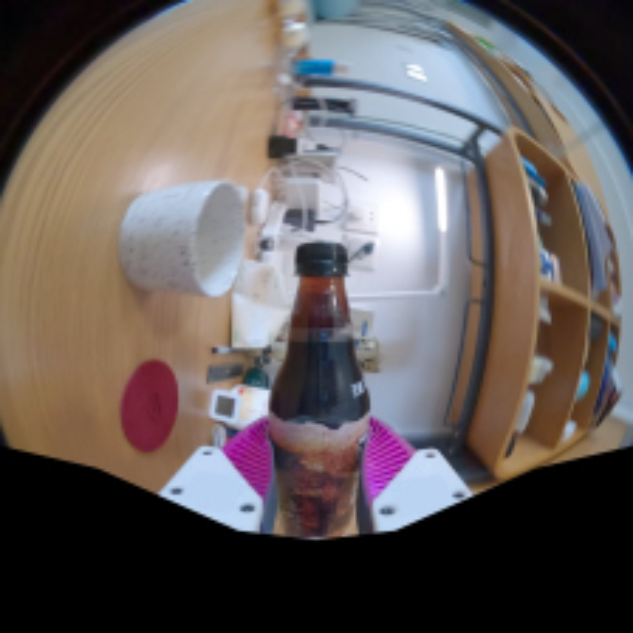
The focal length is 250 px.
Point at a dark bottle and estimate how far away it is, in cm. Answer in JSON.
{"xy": [317, 382], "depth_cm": 9.9}
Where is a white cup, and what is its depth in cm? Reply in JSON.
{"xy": [187, 235], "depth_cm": 10.8}
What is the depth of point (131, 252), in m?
0.117
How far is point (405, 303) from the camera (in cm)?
59.2
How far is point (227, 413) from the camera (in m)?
0.300
